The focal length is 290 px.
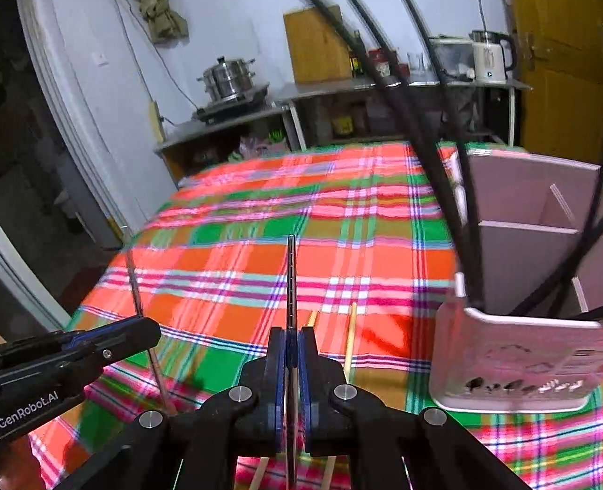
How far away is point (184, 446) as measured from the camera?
0.185ft

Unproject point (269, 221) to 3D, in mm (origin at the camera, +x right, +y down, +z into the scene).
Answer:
(-42, -31, 375)

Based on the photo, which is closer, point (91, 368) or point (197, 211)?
point (91, 368)

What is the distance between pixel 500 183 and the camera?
14.2cm

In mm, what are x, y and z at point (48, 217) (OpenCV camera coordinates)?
(-2568, -338, 2095)

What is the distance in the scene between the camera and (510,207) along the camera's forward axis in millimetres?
147

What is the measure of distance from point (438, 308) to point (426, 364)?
5.4cm

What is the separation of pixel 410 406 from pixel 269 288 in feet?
0.578

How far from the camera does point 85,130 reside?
3.020ft

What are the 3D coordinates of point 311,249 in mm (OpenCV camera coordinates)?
(11, 5, 316)

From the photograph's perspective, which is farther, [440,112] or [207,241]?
[440,112]

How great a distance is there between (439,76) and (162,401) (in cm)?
29.5

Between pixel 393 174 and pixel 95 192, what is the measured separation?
1.382 meters

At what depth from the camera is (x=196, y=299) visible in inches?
11.80

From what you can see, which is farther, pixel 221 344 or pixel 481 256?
pixel 221 344

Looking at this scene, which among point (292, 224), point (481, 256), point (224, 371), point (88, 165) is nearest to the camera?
point (481, 256)

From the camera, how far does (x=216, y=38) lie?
1.291 metres

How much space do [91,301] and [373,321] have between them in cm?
39.7

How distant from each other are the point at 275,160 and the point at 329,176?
170 millimetres

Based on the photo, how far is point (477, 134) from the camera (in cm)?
123.2

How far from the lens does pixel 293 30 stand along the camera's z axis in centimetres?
122.0

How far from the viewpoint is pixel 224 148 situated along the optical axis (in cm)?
141.4

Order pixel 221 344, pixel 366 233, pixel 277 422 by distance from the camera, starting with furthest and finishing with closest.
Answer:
pixel 366 233 > pixel 221 344 > pixel 277 422
